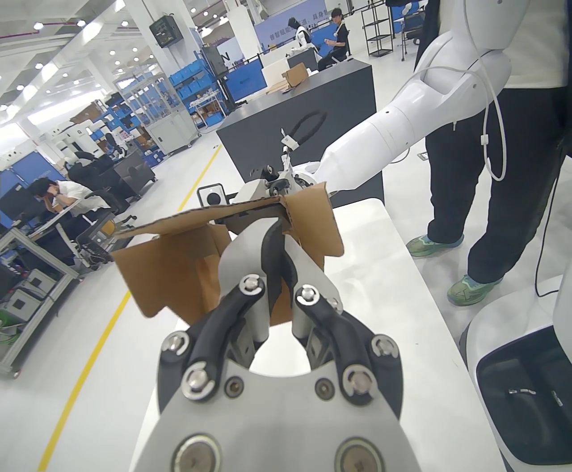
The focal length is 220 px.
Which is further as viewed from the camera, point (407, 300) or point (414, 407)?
point (407, 300)

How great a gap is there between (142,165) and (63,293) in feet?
8.874

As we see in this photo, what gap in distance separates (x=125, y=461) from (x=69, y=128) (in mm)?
4661

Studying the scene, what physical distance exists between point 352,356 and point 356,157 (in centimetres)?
32.7

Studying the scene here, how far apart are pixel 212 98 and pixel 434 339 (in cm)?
737.0

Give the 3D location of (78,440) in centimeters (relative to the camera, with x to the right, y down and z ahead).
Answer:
(-118.7, 119.3, 109.0)

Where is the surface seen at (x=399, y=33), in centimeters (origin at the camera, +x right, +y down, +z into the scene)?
(289.0, -491.6, 469.4)

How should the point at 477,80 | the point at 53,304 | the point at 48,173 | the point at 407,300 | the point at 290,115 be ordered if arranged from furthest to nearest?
the point at 48,173 → the point at 53,304 → the point at 290,115 → the point at 407,300 → the point at 477,80

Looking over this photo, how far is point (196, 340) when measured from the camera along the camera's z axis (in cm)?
7.4

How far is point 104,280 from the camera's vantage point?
7.383ft

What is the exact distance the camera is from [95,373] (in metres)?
1.403

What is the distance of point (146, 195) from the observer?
12.743 feet

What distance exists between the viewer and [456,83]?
265 mm

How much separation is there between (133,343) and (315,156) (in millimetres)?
1739

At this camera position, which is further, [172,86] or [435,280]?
[172,86]

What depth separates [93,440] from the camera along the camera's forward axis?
3.504 feet

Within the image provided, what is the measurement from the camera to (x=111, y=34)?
524.2 centimetres

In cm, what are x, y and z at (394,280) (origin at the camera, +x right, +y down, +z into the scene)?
(23.0, 8.2, 42.1)

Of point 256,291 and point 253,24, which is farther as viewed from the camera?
point 253,24

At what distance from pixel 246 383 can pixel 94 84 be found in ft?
29.508

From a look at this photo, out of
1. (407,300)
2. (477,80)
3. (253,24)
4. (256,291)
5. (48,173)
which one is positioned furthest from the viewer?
(253,24)

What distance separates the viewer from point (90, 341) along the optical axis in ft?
5.435

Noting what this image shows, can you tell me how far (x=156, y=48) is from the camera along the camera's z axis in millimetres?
5487
